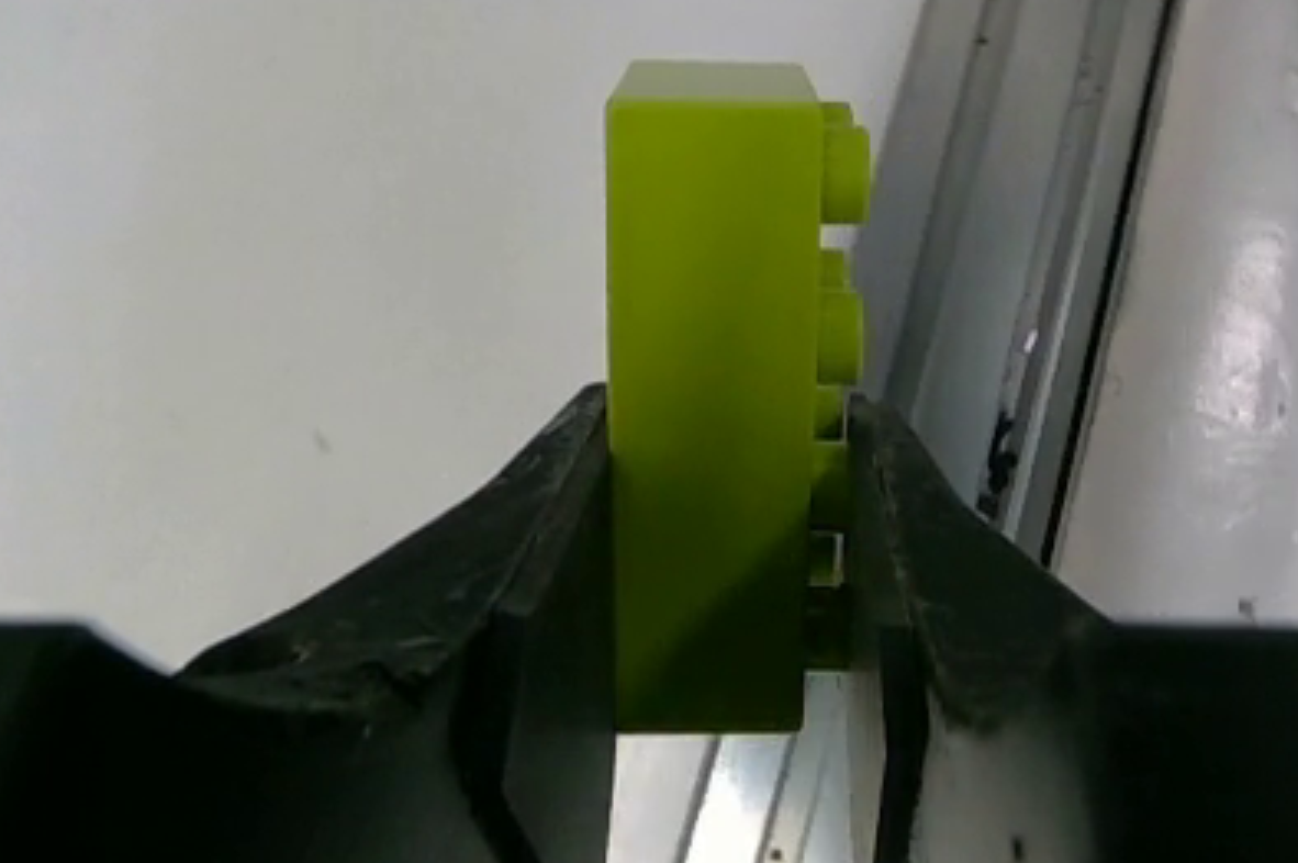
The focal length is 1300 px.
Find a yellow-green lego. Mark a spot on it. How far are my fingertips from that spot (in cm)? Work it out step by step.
Where the fingertips would meet: pixel (737, 424), depth ~ 14.9 cm
Yellow-green lego: pixel (736, 317), depth ~ 12.0 cm
Ahead = object depth - fingertip depth = 12.0 - 14.9 = -2.9 cm
Right of the fingertips ~ 0.1 cm
Down from the fingertips ~ -1.3 cm
Distance = sqrt(ahead**2 + right**2 + down**2) = sqrt((-2.9)**2 + 0.1**2 + (-1.3)**2) = 3.2 cm
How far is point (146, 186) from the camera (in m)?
0.322
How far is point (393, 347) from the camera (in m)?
0.315
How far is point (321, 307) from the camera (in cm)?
31.7
